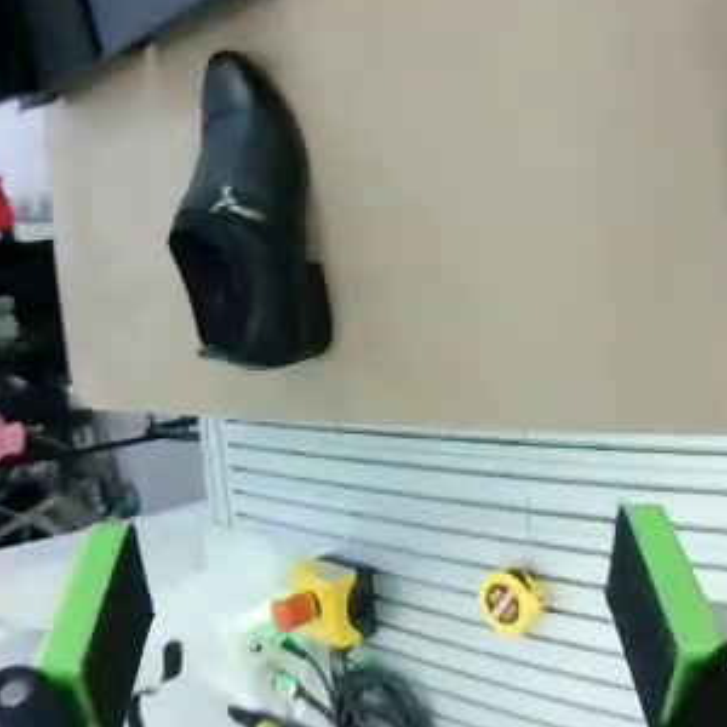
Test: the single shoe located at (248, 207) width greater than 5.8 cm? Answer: yes
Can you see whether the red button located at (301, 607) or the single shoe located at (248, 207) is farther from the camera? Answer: the red button
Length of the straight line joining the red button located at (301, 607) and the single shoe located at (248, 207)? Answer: about 44 cm
